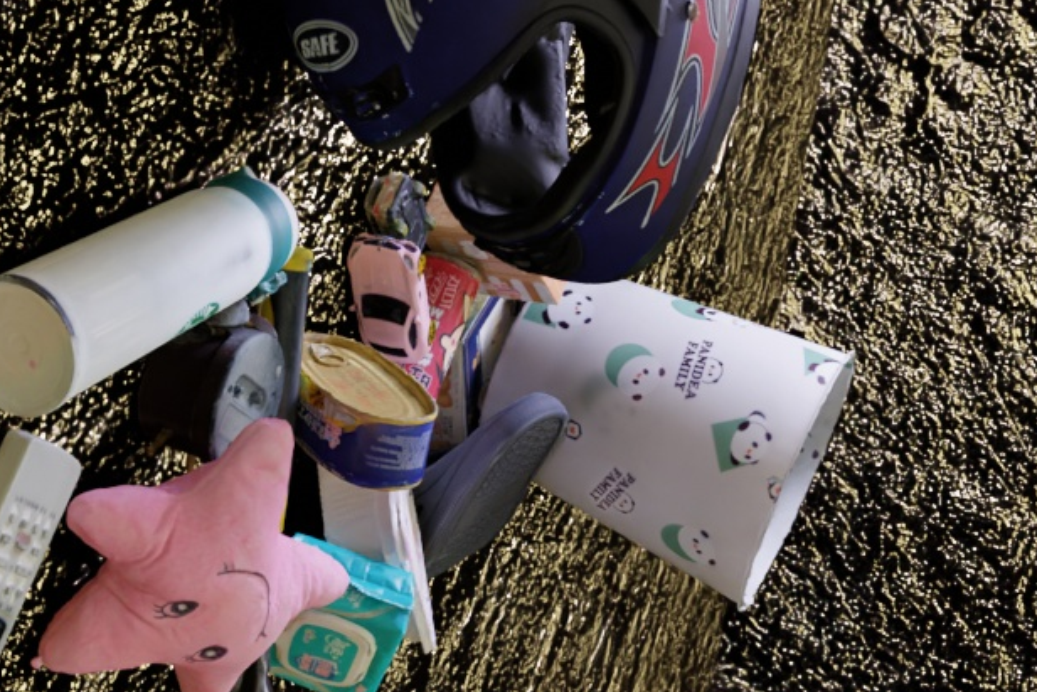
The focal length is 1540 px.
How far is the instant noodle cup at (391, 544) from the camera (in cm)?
112.0
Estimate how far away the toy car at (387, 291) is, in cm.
110.3
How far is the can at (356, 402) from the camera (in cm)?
98.4
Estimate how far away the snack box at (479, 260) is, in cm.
121.1
